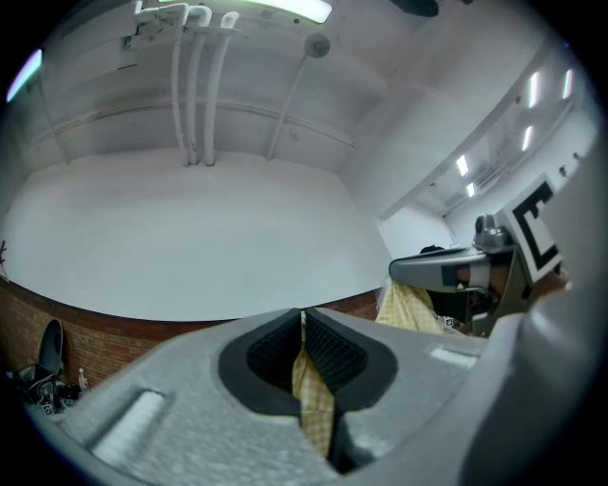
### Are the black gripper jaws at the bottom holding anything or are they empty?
They are closed on a piece of checkered cloth.

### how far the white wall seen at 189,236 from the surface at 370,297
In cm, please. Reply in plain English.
Straight-line distance, the white wall seen at 189,236 to the surface at 370,297: 168.4 centimeters.

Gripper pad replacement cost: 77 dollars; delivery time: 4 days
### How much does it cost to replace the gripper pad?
77 dollars

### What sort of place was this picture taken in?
An indoor room with white and brick walls

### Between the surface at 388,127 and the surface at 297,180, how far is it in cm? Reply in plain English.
The segment joining the surface at 297,180 and the surface at 388,127 has a length of 120.5 centimeters.

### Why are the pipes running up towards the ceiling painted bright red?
The pipes aren't red; they are white.

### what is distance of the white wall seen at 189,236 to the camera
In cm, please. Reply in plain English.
The camera is separated from the white wall seen at 189,236 by 81.9 centimeters.

